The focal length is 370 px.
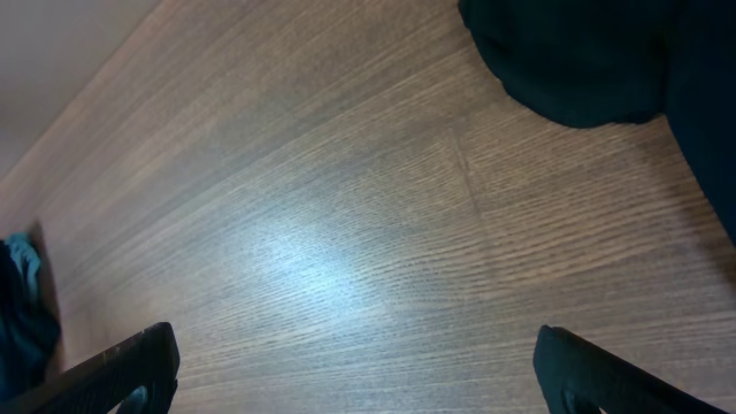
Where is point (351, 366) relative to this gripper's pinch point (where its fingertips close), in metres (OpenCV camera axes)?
(-0.009, 0.075, 0.160)

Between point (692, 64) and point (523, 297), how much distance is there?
0.127m

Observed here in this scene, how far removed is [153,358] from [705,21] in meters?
0.223

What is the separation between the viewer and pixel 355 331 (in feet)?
0.835

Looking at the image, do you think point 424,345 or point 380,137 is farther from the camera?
point 380,137

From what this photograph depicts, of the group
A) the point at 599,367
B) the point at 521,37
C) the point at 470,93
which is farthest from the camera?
the point at 470,93

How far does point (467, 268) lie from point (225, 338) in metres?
0.221

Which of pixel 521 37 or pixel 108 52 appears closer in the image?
pixel 521 37

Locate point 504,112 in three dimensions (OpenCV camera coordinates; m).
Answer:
(0.080, -0.054, 0.213)

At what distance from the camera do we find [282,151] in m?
0.298

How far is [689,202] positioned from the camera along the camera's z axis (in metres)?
0.169

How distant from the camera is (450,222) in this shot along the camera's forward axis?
0.225 meters

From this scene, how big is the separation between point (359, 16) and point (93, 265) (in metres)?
0.422

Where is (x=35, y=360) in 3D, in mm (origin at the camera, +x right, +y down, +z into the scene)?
(-417, 196, 468)

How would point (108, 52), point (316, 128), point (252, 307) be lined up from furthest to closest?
point (108, 52) > point (252, 307) > point (316, 128)

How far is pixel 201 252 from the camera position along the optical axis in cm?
34.3

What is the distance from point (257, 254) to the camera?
1.005ft

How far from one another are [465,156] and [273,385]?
0.225 meters

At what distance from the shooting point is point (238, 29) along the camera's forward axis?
0.333m

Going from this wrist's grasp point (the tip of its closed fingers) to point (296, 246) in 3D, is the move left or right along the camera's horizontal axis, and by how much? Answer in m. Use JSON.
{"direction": "left", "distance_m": 0.052}

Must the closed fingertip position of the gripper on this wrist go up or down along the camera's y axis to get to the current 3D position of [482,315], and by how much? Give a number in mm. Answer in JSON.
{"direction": "down", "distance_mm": 28}

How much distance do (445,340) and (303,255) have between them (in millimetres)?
120

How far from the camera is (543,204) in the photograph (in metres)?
0.200

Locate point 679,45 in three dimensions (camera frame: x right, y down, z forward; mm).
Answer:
(130, -66, 153)

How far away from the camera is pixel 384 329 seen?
24.3cm

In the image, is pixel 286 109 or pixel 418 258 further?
pixel 286 109

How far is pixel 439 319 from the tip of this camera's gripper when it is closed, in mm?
142
